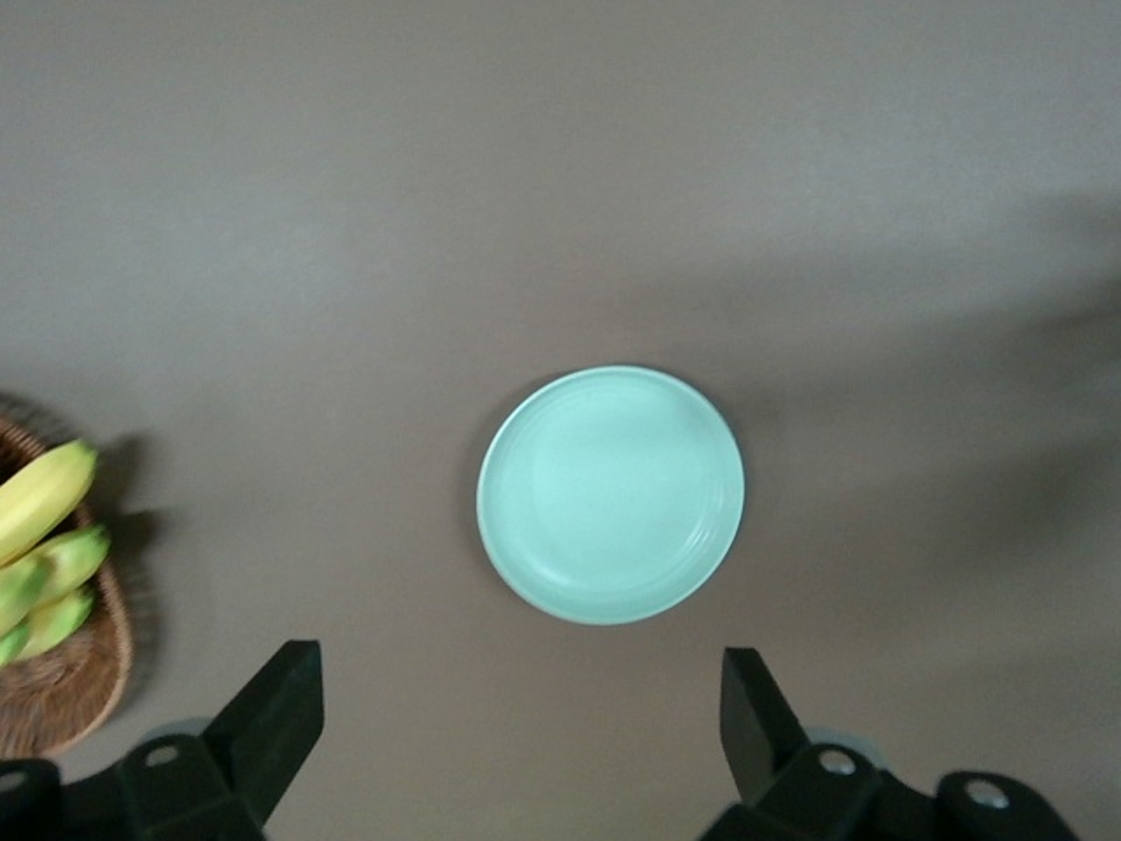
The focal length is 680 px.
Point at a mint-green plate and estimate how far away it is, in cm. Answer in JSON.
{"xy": [608, 500], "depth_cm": 52.4}
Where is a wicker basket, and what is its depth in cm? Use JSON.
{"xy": [60, 696], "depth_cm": 51.1}
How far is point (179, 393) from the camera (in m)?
0.481
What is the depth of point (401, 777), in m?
0.568
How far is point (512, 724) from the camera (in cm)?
56.7
